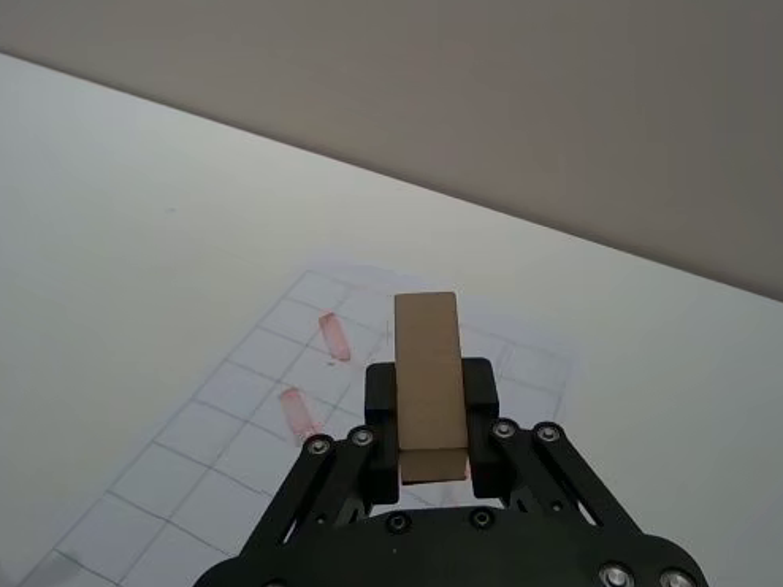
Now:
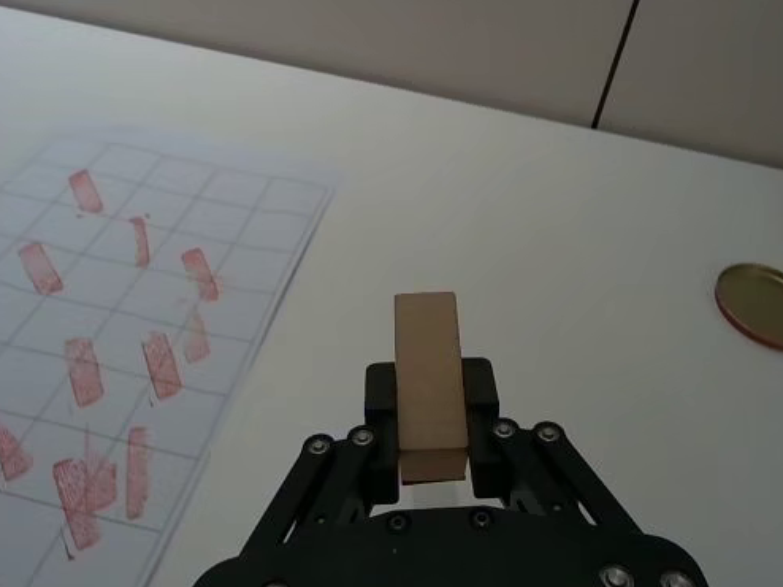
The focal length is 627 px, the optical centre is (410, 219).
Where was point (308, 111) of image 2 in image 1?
[538, 271]
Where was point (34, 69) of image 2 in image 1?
[282, 198]
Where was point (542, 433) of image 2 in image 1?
on the gripper
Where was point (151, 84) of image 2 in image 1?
[386, 225]
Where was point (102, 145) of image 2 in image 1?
[346, 287]
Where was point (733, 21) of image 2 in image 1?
out of view
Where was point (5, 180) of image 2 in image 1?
[262, 314]
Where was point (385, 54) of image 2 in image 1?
[611, 215]
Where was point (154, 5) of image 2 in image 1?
[387, 142]
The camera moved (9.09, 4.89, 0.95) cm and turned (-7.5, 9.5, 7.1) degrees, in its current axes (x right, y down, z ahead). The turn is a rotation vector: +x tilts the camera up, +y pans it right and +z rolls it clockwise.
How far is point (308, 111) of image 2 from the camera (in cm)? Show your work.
Same point in image 1: (538, 271)
Lens distortion: small
Corrected for the turn = (538, 271) rotated by (7.5, -9.5, -7.1) degrees = (433, 179)
Parallax in x = 433 - 308 = 125 px
Pixels from centre = 433 - 410 = 23 px
Depth = (focal length * move right - pixels from centre * move ahead) / parallax = (627 * 9.09 - 23 * 0.95) / 125 = (5699.43 - 21.85) / 125 = 5677.58 / 125 = 45.4 cm
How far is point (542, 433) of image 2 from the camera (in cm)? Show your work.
Same point in image 1: it moves with the camera, so can't triangulate
Estimated depth: about 15.1 cm
